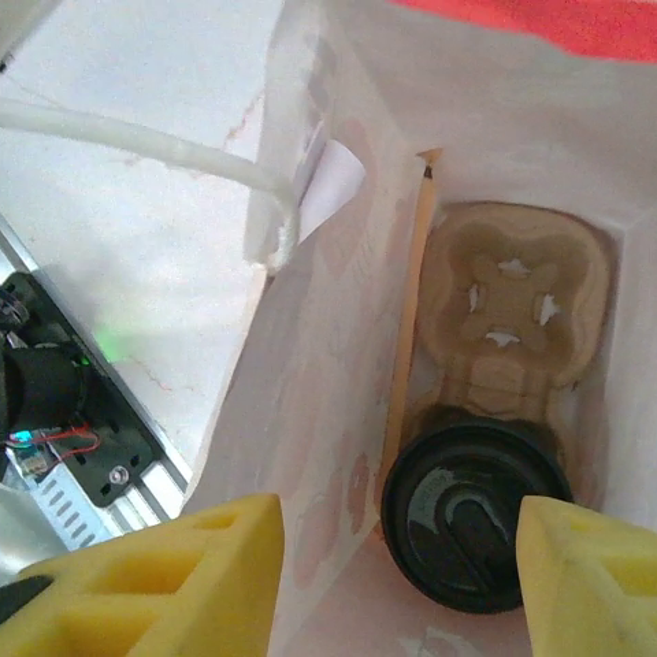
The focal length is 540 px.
**Suppose the takeout coffee located at column 475, row 513 gets bumped leftward in the photo. Does that move it toward the centre?
Options: no | yes**
yes

**Would you need to add to the takeout coffee located at column 475, row 513's x-coordinate to reach the centre's x?
Options: no | yes**
no

**If the brown cardboard carrier located at column 512, row 308 and the takeout coffee located at column 475, row 513 were towed in a line straight toward the camera, would the brown cardboard carrier located at column 512, row 308 be in front?
Options: yes | no**
no

**If you faced the camera, which of your ears, right or left, would be nearer to the brown cardboard carrier located at column 512, row 308?
Options: right | left**
left

